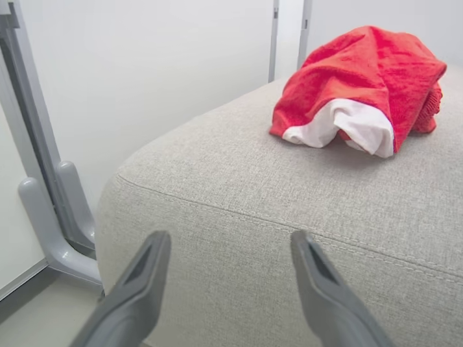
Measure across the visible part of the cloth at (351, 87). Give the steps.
True size ≈ 15.3 cm
Edge pixels: (292, 76), (439, 105)
Size in the image = sqrt((439 - 292)^2 + (105 - 76)^2) = 150 px
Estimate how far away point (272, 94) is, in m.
0.54
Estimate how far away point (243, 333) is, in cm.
30.3
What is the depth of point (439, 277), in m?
0.22
